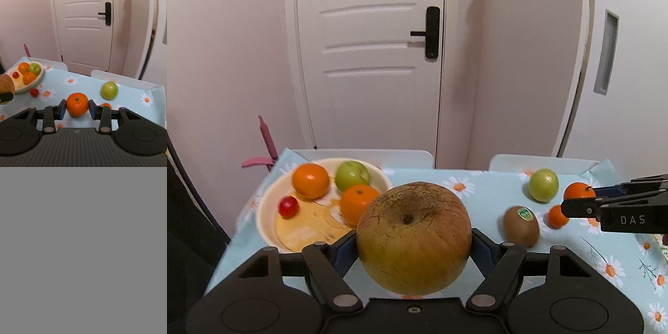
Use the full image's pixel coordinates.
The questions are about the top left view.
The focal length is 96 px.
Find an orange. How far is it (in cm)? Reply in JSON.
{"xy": [77, 104], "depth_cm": 12.6}
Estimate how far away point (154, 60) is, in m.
0.27
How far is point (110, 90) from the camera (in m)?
0.26
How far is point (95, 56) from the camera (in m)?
1.27
